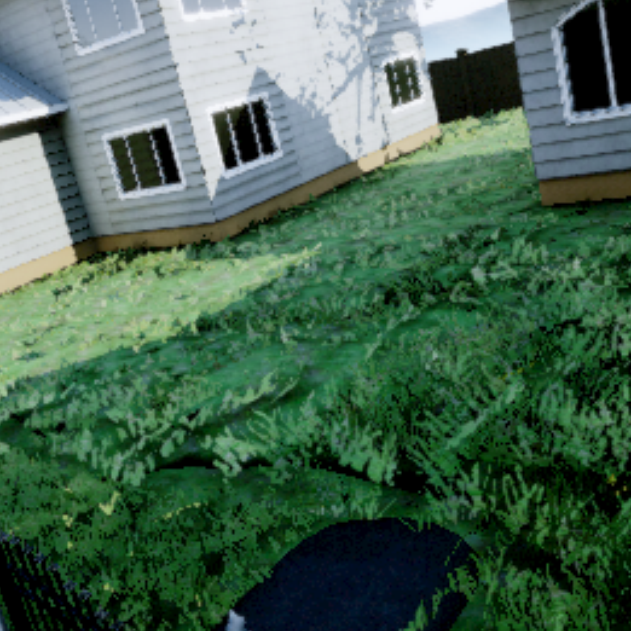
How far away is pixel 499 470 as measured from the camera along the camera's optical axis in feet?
17.9

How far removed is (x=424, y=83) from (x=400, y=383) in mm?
16542

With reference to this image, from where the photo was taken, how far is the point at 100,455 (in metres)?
6.67

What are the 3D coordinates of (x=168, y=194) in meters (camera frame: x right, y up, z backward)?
(-3.00, 2.44, -15.12)

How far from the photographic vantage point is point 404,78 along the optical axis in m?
20.9

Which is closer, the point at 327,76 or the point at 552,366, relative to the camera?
the point at 552,366

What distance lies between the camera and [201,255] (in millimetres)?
13983

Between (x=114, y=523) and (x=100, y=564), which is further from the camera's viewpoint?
(x=114, y=523)

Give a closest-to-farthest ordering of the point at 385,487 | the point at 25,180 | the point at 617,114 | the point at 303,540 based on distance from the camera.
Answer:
1. the point at 303,540
2. the point at 385,487
3. the point at 617,114
4. the point at 25,180

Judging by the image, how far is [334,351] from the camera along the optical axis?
789cm

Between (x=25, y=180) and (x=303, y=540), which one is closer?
(x=303, y=540)

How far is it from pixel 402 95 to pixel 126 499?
16.7 meters

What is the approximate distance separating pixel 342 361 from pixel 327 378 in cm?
37

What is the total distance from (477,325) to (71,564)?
13.1 feet

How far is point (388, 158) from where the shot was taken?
65.7ft

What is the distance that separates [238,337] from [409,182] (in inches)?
338

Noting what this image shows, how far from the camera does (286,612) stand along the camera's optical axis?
452 centimetres

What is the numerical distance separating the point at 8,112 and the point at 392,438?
478 inches

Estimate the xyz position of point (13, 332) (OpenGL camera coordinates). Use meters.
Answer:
(-4.83, -0.25, -11.88)

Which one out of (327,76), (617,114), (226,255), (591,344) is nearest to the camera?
(591,344)

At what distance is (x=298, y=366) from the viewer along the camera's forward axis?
775 centimetres

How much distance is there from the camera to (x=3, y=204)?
15046 millimetres

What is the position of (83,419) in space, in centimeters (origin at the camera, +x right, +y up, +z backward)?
(-238, -104, -769)
